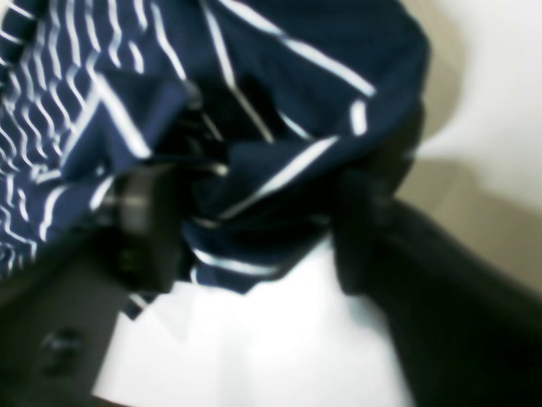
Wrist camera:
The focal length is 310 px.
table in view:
true
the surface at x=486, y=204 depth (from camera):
10.4 centimetres
